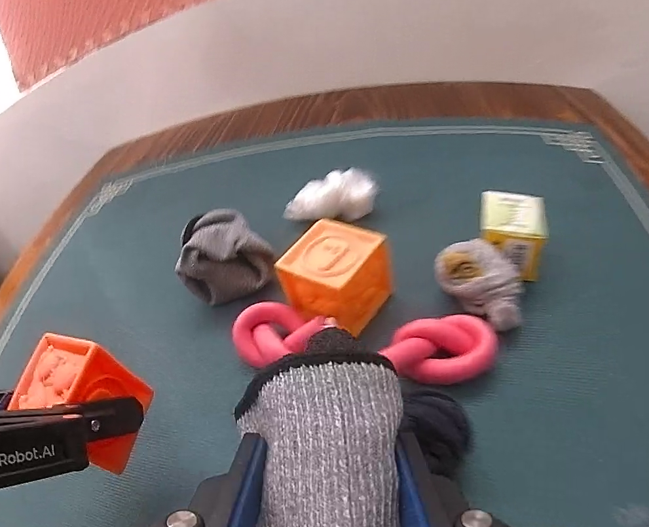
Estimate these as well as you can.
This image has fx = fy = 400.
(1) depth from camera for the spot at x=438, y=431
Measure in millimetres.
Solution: about 172 millimetres
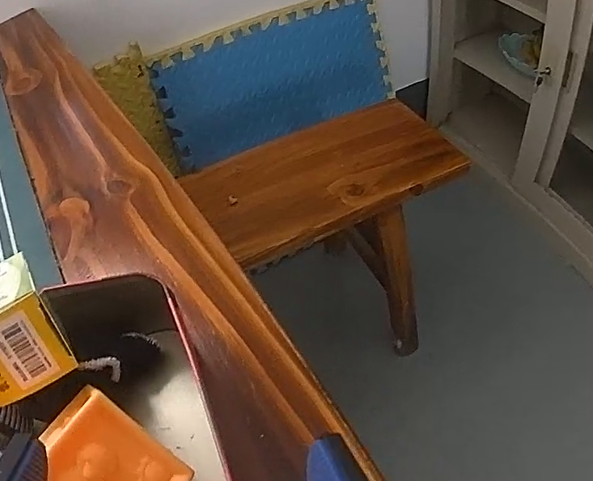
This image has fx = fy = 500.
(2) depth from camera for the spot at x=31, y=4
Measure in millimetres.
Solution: about 708 millimetres
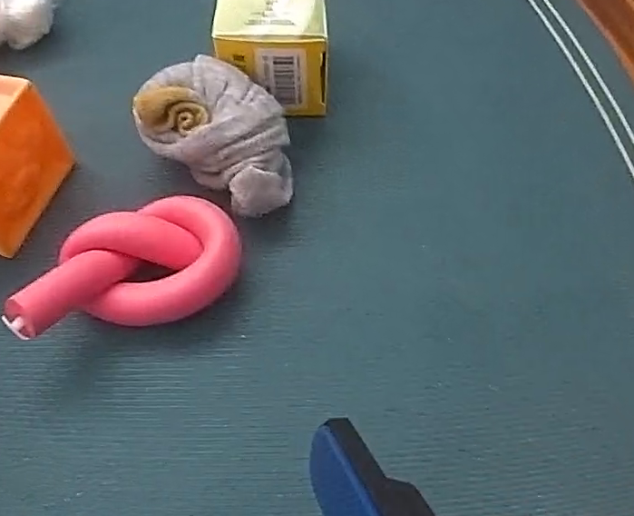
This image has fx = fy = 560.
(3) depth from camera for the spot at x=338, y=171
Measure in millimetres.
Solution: about 228 millimetres
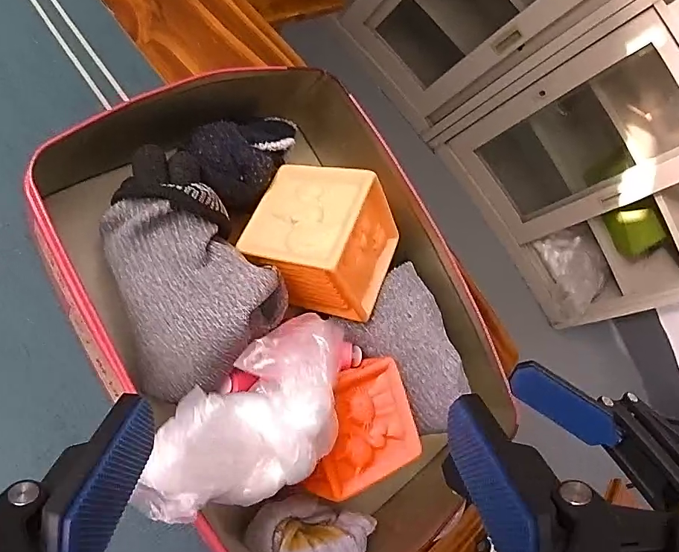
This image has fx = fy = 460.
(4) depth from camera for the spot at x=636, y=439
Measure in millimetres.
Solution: about 162 millimetres
